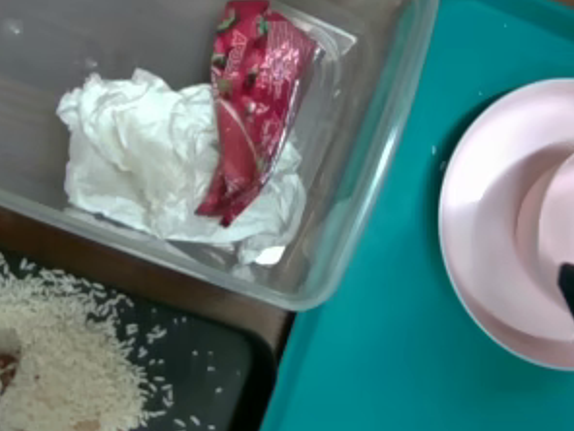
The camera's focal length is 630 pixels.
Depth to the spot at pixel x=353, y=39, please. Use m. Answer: 0.397 metres
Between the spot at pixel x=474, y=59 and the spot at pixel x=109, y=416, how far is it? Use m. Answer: 0.322 metres
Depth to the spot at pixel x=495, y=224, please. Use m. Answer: 0.412 metres
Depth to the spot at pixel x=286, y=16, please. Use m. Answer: 0.390 metres
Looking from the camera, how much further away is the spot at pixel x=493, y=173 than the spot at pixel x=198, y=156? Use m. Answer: 0.065 metres
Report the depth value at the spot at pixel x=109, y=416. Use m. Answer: 0.378 metres
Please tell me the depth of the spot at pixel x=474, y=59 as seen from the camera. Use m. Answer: 0.415 metres
